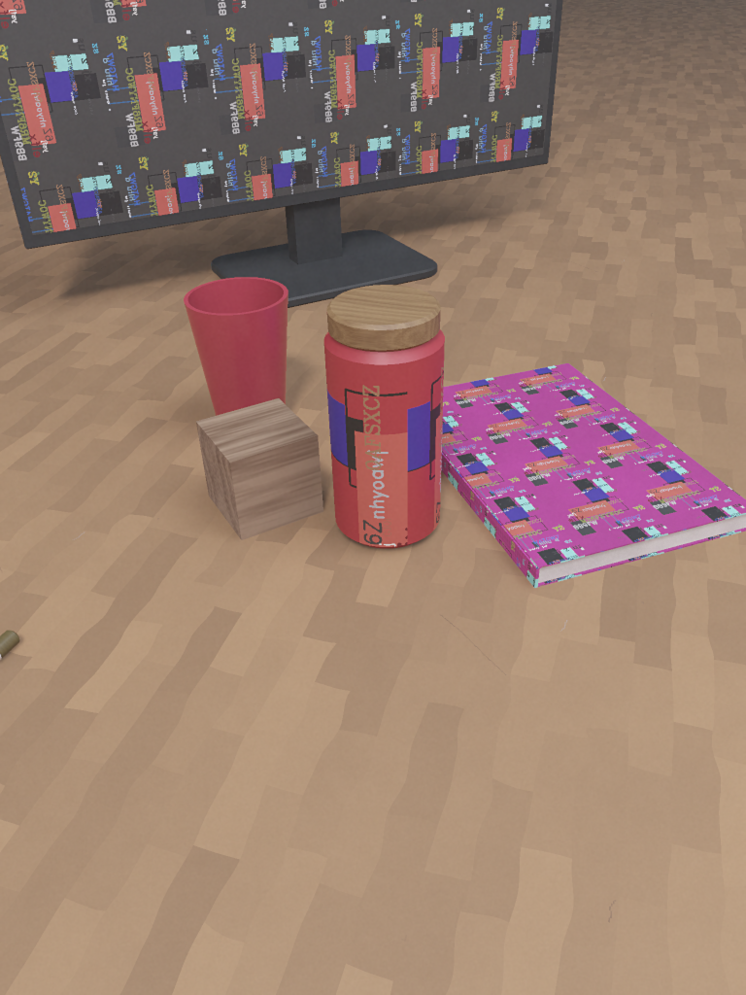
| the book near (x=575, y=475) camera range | 21.1 in. |
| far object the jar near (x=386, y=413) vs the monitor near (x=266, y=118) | The monitor. |
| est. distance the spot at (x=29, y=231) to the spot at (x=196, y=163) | 6.7 in. |
